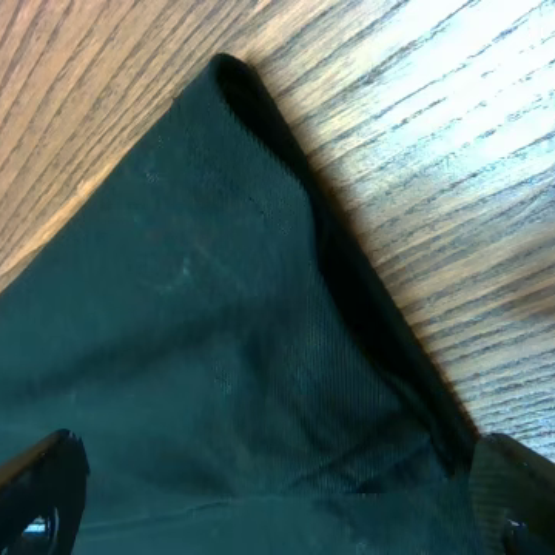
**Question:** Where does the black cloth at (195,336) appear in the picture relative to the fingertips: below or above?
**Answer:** Above

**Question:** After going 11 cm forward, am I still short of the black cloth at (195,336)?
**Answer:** No

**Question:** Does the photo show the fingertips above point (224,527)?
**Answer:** Yes

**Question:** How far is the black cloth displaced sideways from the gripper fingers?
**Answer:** Left: 2.7 cm

